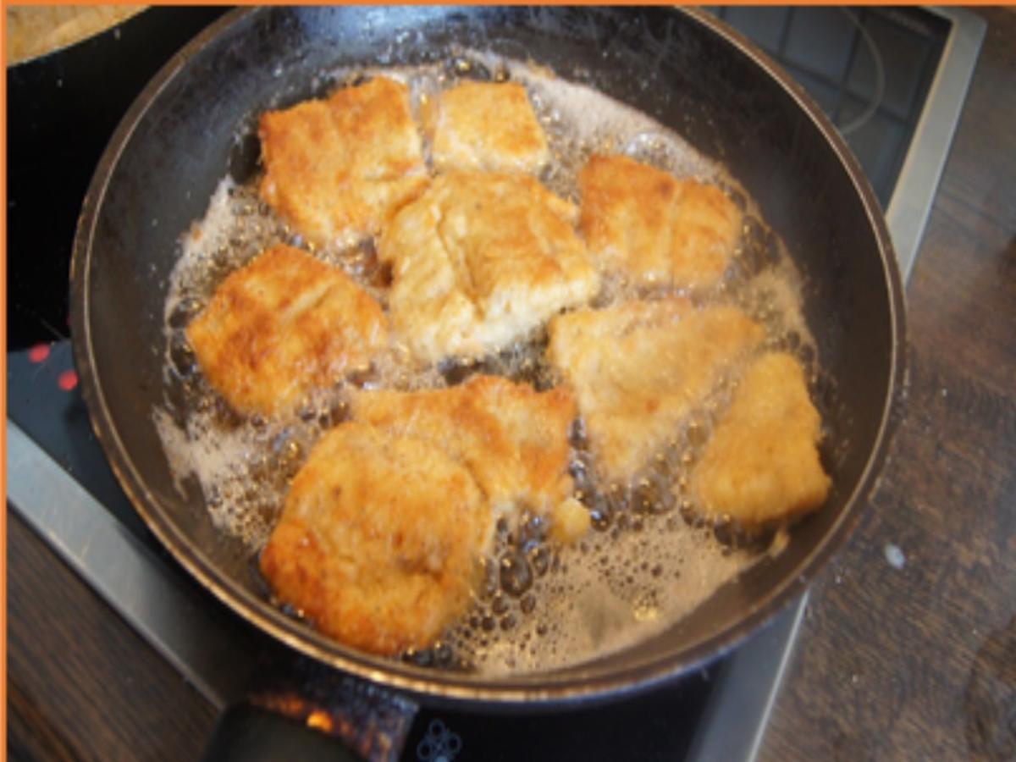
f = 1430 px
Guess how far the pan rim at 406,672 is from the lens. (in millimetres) 433 mm
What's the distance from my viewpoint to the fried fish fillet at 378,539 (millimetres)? 504 mm
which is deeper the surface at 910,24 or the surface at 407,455 The surface at 910,24
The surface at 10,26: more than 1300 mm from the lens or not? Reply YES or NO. NO
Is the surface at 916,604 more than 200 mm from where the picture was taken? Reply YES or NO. YES
